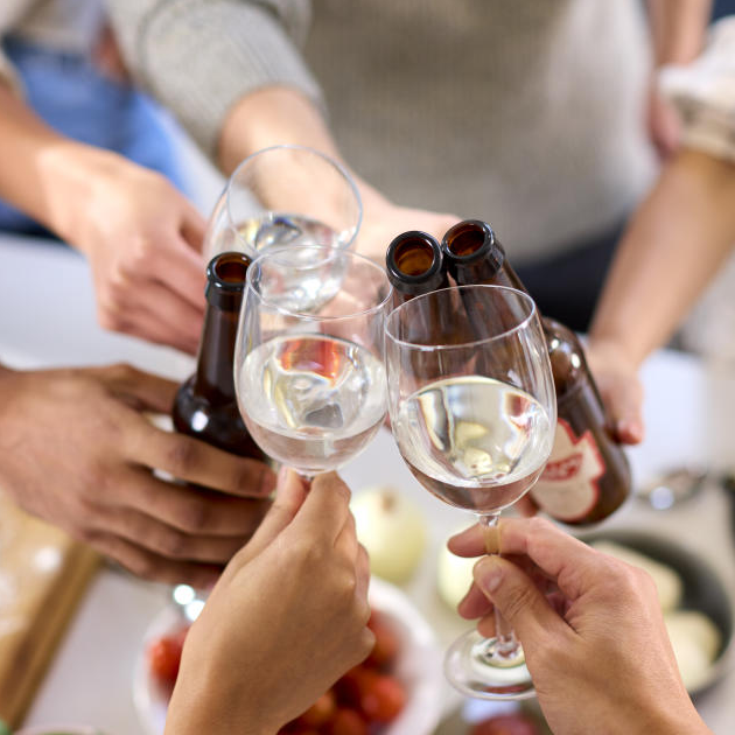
1. Could you tell me the width of the wine glass at (475, 433)? I need it in centimetres.
approx. 7.5 centimeters
2. Looking at this photo, what's the depth of the wine glass at (475, 433)? I need it in centimetres.
approx. 71.5 centimeters
